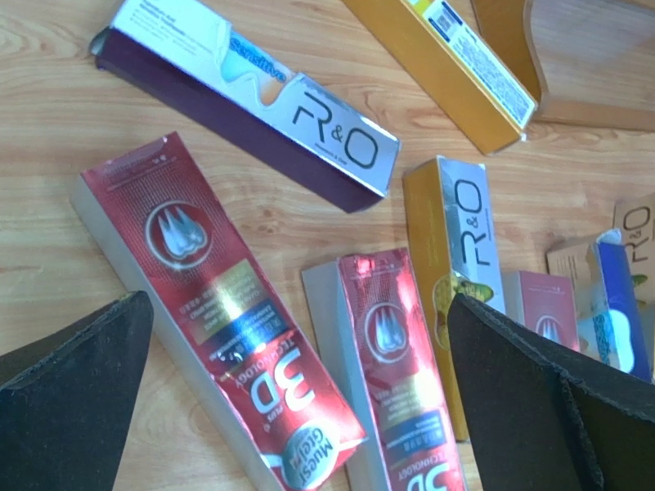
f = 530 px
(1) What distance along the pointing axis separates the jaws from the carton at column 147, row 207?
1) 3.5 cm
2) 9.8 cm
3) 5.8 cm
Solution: 2
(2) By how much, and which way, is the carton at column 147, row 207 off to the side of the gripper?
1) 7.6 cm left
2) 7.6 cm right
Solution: 1
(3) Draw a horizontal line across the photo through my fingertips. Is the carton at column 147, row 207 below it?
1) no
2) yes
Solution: 1
